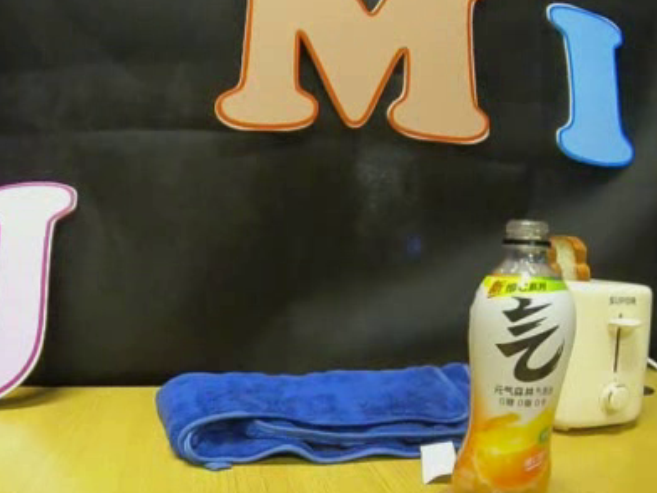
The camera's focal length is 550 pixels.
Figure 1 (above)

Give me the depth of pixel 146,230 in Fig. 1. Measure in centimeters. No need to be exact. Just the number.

60

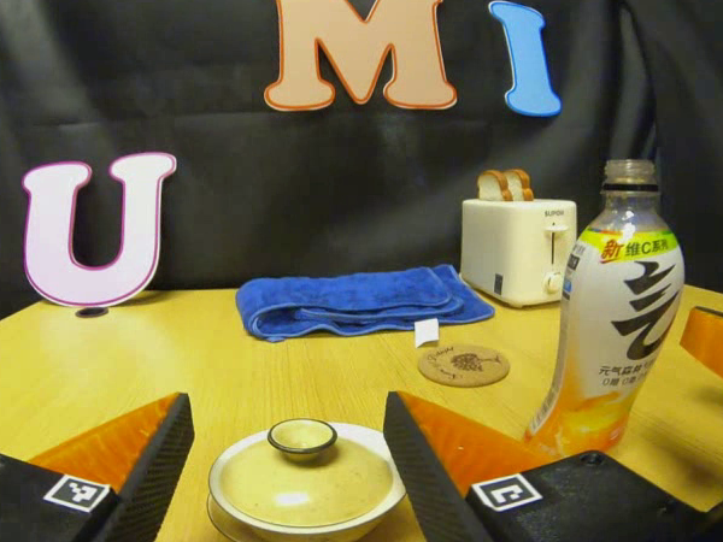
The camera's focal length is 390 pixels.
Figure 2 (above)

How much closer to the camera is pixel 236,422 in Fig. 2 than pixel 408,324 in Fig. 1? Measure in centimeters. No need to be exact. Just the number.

42

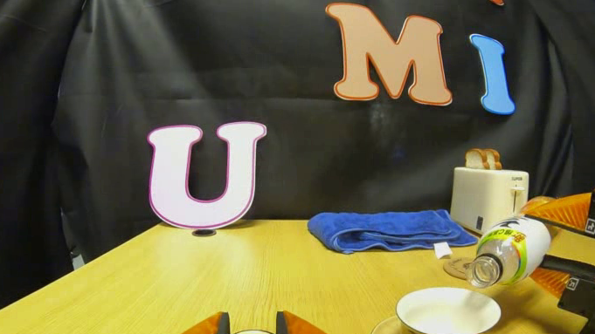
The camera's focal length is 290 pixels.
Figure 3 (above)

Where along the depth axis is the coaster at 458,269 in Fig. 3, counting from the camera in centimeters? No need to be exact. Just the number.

36

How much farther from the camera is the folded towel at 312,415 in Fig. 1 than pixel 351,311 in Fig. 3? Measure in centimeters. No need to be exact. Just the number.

18

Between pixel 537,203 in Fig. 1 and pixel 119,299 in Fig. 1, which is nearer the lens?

pixel 119,299 in Fig. 1

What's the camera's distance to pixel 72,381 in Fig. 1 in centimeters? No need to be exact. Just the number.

59

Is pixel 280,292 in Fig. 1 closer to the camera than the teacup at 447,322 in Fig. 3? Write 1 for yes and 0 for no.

0

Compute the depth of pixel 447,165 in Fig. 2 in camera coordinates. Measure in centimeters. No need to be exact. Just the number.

69

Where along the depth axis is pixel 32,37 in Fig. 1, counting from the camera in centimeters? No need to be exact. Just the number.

55

